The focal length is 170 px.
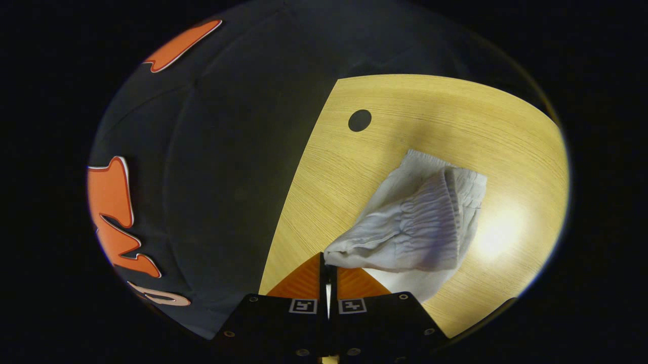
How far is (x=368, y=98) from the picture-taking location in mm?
294

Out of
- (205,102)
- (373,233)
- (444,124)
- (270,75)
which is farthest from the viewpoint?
(270,75)

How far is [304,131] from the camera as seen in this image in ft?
1.318

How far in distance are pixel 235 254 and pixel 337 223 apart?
0.362 m

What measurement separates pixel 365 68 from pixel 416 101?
286mm

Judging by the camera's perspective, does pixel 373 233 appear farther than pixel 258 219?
No

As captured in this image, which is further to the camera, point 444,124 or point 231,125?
point 231,125

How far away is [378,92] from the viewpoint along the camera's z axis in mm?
277

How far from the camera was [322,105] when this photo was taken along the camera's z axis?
397mm

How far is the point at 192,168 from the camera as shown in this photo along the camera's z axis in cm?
26.1

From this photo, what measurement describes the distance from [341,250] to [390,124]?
0.807 ft

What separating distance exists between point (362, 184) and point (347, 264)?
7.20 inches

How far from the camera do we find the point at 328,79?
361 mm

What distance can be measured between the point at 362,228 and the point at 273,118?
1.081ft

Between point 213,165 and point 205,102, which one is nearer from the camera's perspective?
point 205,102

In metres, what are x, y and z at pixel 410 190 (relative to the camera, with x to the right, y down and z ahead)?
(0.119, 0.007, 0.204)

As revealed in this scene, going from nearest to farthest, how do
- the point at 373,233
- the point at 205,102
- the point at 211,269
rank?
the point at 373,233 → the point at 205,102 → the point at 211,269

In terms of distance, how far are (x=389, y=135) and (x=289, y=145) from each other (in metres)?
0.245

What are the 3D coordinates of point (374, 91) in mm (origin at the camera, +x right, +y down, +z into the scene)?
(108, -235, 286)

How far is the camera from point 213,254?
0.357 metres

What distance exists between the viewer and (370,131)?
0.280 meters

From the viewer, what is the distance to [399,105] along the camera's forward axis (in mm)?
239

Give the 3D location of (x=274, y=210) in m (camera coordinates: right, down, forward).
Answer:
(-0.144, 0.080, 0.444)
